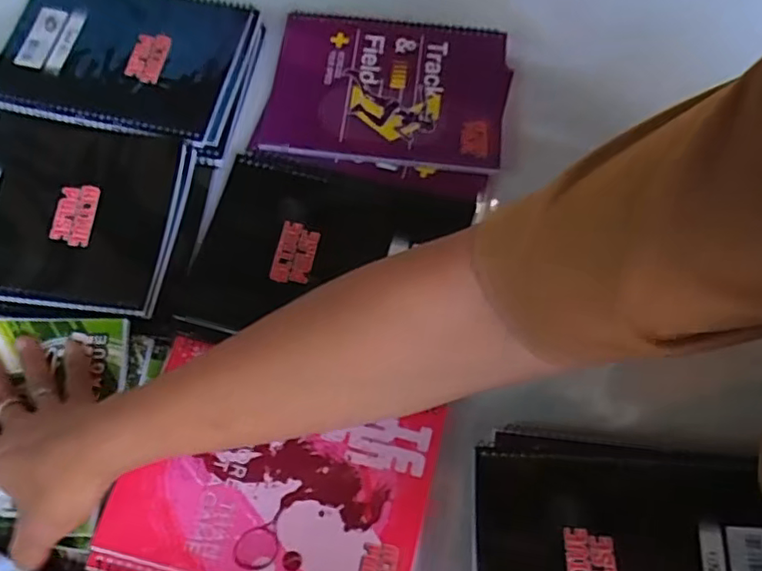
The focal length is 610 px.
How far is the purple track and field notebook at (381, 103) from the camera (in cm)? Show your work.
Opposite edges: (271, 82), (506, 108)
Real size ≈ 20.1 cm
Size in pixels = √((506 - 271)² + (108 - 82)²) = 236 px
Depth = focal length · real size / size in pixels = 610 · 20.1 / 236 = 52.0 cm
